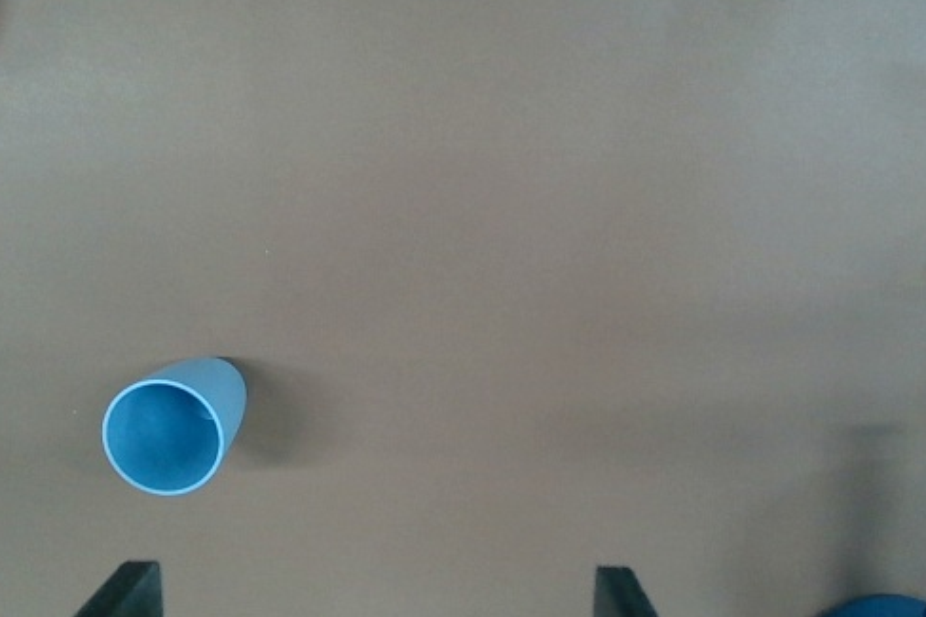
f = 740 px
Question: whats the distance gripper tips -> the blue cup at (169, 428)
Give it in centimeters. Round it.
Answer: 41

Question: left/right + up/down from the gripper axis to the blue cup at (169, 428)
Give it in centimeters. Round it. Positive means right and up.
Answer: -18, -6

